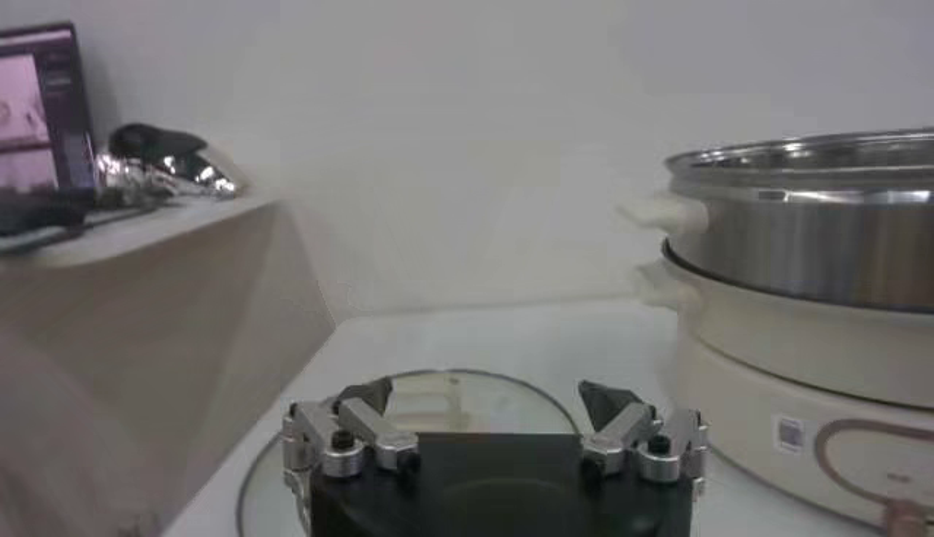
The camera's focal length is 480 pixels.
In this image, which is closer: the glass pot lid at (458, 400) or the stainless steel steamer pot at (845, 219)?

the stainless steel steamer pot

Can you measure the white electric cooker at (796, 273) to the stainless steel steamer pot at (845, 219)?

1.5 in

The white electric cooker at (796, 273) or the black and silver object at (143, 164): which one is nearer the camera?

the white electric cooker

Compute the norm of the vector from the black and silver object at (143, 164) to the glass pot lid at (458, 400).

21.8 in

